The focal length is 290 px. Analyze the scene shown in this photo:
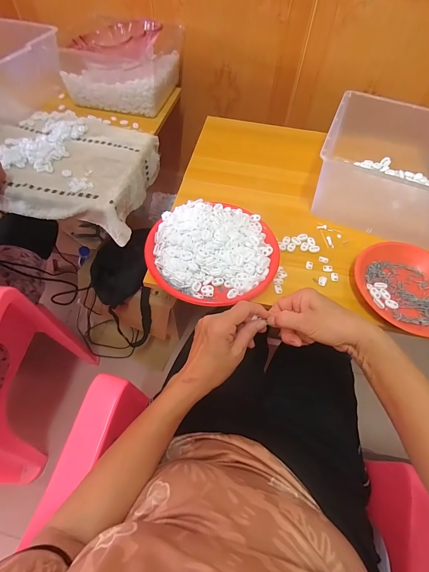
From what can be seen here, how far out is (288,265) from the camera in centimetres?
56.0

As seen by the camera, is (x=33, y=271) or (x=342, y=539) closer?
(x=342, y=539)

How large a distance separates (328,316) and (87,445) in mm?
351

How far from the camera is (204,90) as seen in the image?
3.111 feet

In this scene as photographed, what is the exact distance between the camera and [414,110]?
0.635m

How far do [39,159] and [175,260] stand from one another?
42.8 centimetres

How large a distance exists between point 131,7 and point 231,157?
0.511 meters

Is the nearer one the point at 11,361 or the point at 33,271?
the point at 11,361

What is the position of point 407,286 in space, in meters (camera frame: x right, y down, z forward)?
(0.356, 0.001, 0.537)

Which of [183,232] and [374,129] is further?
[374,129]

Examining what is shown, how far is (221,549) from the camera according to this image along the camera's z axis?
9.61 inches

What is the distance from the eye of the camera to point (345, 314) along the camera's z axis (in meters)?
0.338

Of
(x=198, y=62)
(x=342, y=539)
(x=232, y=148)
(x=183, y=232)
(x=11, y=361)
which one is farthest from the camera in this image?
(x=198, y=62)

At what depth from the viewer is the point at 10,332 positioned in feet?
1.789

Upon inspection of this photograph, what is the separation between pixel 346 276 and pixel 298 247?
0.344ft

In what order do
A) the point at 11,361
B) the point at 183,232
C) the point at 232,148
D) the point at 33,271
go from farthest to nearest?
the point at 232,148 > the point at 33,271 > the point at 11,361 > the point at 183,232

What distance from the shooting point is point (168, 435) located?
352mm

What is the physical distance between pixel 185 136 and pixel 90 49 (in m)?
0.413

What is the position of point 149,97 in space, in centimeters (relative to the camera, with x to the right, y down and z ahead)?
(-16.6, -48.3, 74.9)

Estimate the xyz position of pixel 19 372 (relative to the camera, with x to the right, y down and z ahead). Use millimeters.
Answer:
(-534, 238, 802)

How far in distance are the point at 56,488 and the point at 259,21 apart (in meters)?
1.095

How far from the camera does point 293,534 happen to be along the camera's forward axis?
274 millimetres

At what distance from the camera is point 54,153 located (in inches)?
26.44
